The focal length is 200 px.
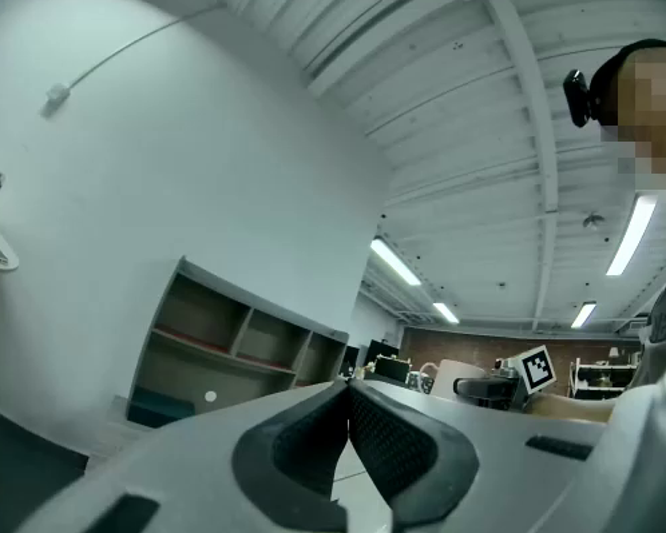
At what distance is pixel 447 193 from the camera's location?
1871mm

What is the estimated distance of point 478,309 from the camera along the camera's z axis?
13.574 ft

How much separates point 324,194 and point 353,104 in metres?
0.896

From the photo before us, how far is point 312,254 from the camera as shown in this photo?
45.87 inches

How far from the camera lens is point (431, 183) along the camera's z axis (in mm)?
1850

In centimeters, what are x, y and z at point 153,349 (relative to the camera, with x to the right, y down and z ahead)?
(-70.3, 31.1, 59.7)

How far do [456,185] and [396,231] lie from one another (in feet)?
3.683

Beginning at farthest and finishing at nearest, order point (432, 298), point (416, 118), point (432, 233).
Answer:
point (432, 298) > point (432, 233) > point (416, 118)

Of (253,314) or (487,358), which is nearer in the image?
(253,314)

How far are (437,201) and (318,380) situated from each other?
81.83 inches

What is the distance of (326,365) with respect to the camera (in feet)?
3.579

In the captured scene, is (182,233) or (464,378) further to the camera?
(182,233)

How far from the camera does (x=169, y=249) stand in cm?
69.6

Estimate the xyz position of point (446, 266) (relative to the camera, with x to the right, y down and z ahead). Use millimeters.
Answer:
(1880, -17, 3099)

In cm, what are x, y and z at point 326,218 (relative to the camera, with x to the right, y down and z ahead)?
(-3.8, -30.4, 125.7)

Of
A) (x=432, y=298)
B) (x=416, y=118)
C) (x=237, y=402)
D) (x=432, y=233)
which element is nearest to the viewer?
(x=237, y=402)

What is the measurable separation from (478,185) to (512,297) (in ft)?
9.543

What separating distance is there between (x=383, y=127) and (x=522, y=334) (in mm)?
5868

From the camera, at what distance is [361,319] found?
5.011 meters

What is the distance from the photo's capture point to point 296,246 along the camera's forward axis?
1.099 meters

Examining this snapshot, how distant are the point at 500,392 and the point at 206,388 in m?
1.003

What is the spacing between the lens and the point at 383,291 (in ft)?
15.524

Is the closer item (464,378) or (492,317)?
(464,378)
